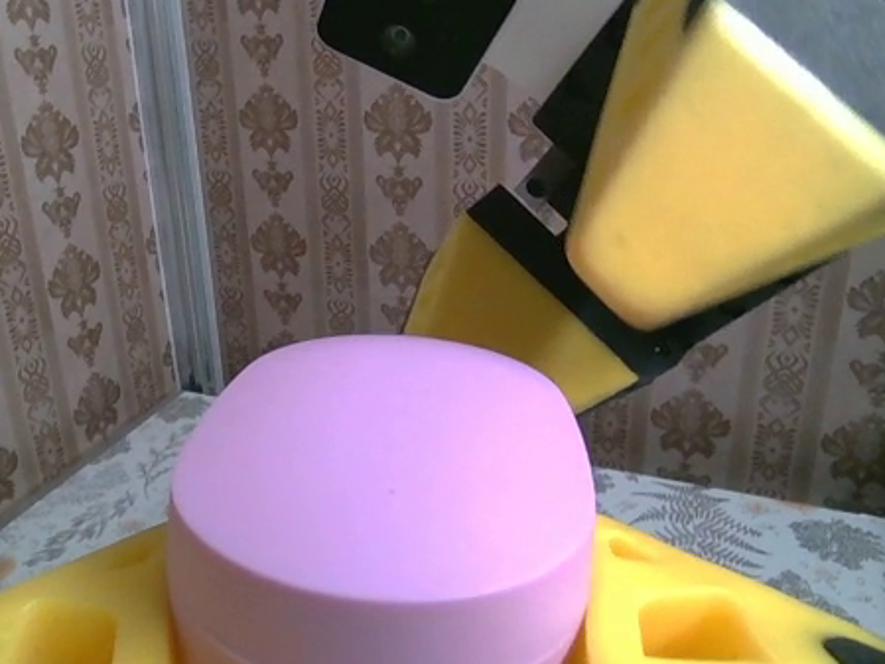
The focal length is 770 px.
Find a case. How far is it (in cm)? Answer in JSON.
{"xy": [385, 554], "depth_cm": 6.5}
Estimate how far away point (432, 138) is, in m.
0.720
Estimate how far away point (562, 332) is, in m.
0.182
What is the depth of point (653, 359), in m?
0.186
